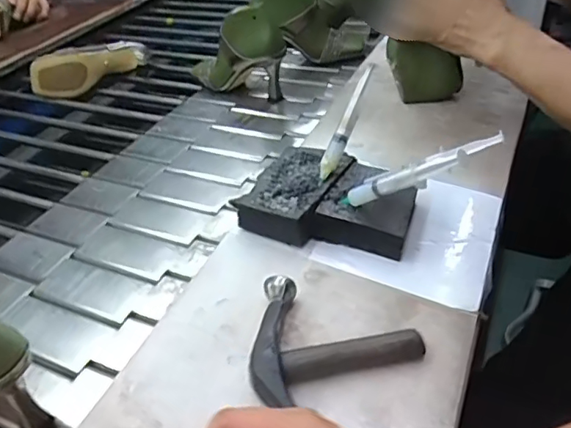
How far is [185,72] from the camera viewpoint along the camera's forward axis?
101.0 cm

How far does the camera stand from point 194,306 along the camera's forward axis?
18.26 inches

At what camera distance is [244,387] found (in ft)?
1.297

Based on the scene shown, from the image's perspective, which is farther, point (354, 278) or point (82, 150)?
point (82, 150)

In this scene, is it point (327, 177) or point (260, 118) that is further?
point (260, 118)

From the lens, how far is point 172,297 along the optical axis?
55.0 cm

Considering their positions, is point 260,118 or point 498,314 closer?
point 260,118

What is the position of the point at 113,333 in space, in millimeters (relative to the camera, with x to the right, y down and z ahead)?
(-171, 119, 521)

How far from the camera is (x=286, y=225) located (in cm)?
50.4

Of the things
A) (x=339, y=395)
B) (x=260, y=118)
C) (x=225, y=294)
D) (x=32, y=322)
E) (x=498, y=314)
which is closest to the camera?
(x=339, y=395)

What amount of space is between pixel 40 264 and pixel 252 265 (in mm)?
276

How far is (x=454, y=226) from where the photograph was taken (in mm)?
527

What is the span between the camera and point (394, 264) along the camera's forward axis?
48.6 cm

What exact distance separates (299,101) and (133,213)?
0.375 m

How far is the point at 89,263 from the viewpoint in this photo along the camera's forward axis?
1.983 ft

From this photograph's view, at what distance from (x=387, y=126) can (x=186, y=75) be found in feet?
1.540

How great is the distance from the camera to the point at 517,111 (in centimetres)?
67.5

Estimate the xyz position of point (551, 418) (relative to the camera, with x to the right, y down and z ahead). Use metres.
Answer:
(0.399, 0.308, 0.787)

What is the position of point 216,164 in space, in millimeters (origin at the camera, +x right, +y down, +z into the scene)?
(-100, -71, 754)

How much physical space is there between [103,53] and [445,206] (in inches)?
29.29

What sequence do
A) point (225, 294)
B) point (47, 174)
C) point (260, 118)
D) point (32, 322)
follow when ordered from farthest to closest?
point (260, 118) > point (47, 174) > point (32, 322) > point (225, 294)

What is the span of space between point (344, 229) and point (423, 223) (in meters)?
0.087

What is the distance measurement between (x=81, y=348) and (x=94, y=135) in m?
0.452
